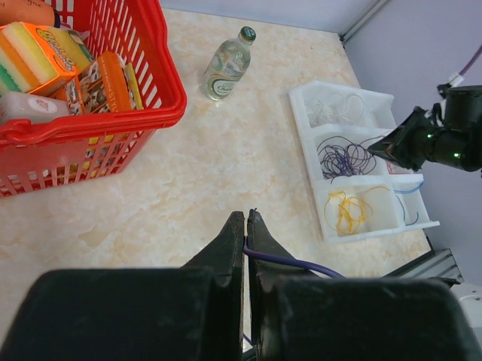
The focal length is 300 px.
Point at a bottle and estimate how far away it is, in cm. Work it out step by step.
Position in the image: (228, 65)
Endpoints: (214, 54), (245, 71)
Size in the image = √((245 − 214)² + (71 − 54)²) = 35 px
Physical size ≈ 6.3 cm
Distance from the camera = focal length × physical size ÷ size in the image = 300 × 6.3 ÷ 35 = 54.0 cm
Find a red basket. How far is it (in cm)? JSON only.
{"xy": [69, 150], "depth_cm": 30.3}
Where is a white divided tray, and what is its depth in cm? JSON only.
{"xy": [394, 210], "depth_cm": 64.7}
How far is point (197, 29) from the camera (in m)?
0.66
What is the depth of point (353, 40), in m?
0.96
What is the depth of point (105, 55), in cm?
36.7
